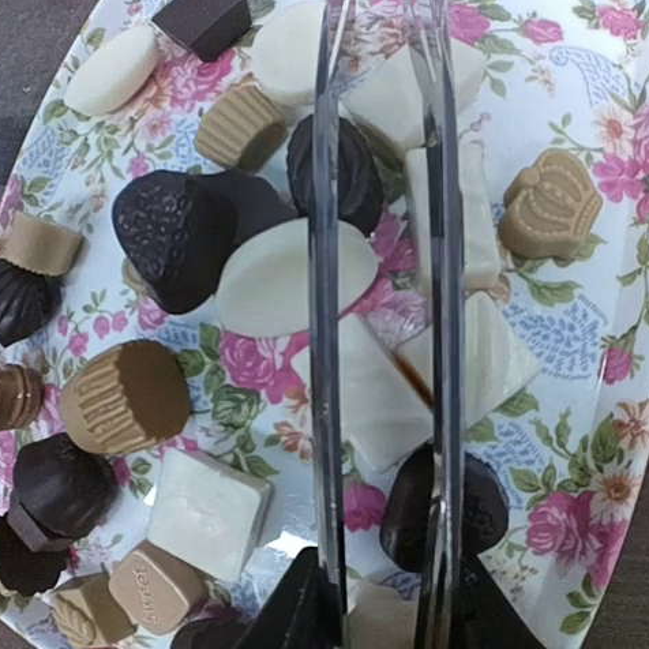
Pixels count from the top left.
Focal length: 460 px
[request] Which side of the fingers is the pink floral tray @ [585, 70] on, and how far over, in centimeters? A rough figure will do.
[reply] right 6
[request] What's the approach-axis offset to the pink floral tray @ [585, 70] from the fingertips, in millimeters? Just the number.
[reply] 81
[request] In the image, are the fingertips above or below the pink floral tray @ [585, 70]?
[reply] below
